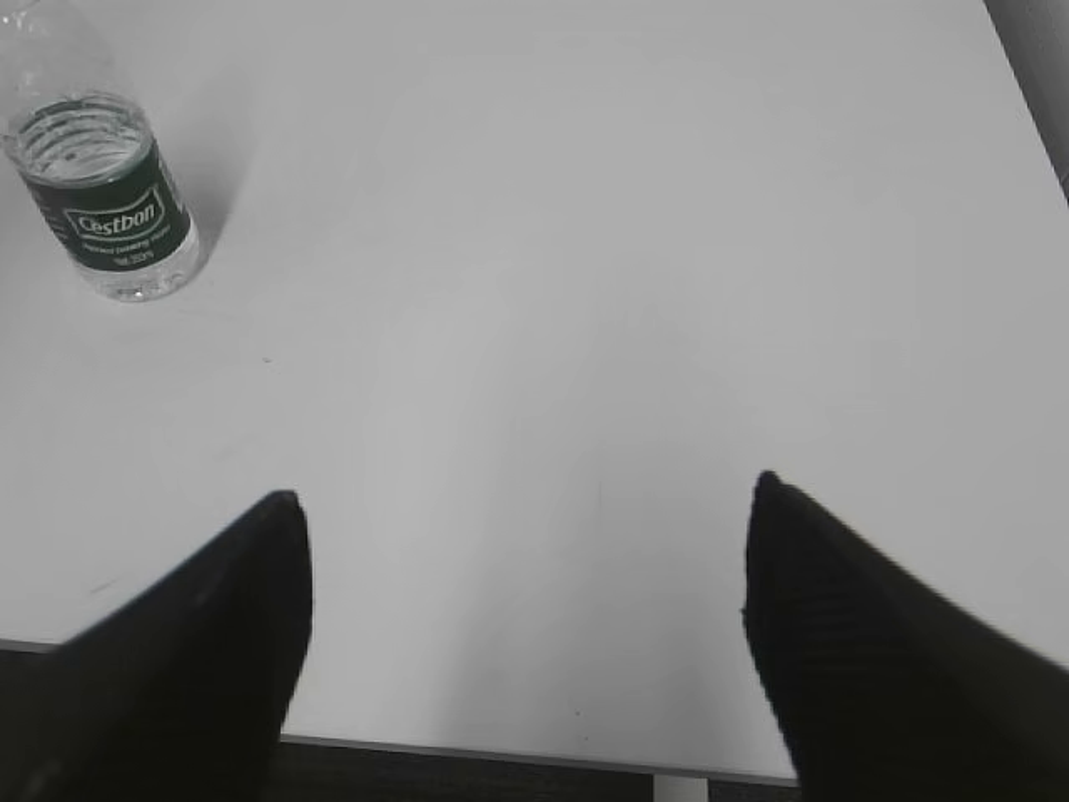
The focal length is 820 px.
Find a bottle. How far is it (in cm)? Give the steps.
Location: (109, 201)
Endpoints: (23, 182), (143, 113)
Apparent size = √((143 − 23)² + (182 − 113)²) = 138 px
True size ≈ 5.8 cm
Distance from the camera = focal length × true size ÷ apparent size = 820 × 5.8 ÷ 138 = 34.5 cm
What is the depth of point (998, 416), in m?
0.39
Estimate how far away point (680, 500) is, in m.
0.36
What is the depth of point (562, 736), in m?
0.31
